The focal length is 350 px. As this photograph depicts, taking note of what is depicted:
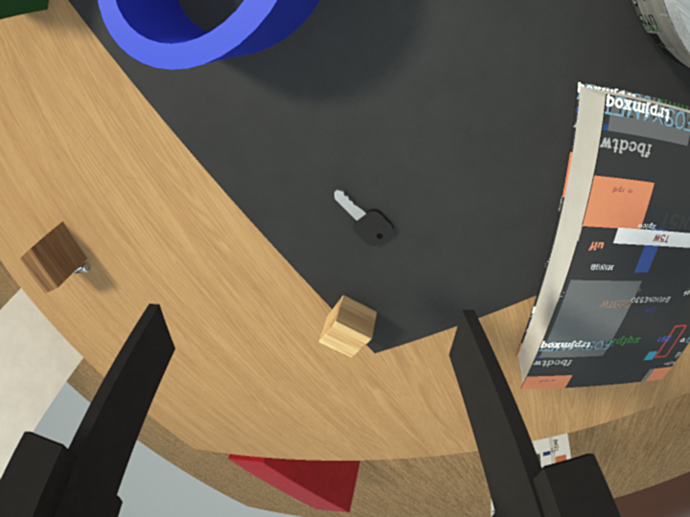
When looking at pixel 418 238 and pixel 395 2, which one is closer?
pixel 395 2

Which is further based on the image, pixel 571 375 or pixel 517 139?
pixel 571 375

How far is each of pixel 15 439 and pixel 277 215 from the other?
49.57 inches

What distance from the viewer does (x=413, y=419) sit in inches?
12.89

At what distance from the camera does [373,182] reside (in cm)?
18.2

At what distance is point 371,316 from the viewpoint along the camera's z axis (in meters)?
0.233

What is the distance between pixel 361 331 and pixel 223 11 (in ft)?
0.672

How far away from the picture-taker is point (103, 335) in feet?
1.238

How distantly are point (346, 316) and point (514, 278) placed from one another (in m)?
0.111

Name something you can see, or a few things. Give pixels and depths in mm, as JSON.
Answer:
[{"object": "key", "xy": [366, 220], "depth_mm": 193}, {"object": "book", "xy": [615, 248], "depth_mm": 138}, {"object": "cube", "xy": [348, 326], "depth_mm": 217}, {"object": "bolt", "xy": [83, 268], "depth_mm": 282}]

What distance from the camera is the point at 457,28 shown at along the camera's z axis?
0.126 metres

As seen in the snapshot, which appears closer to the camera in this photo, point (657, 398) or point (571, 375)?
point (571, 375)

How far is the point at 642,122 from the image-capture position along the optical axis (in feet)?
0.331

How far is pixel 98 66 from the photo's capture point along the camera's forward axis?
16.4cm

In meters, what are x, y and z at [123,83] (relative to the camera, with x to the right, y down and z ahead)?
(-0.142, -0.112, 0.170)

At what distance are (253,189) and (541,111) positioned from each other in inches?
6.49

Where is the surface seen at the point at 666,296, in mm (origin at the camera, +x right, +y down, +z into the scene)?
(195, 23, 145)

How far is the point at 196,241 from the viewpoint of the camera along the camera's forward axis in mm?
237
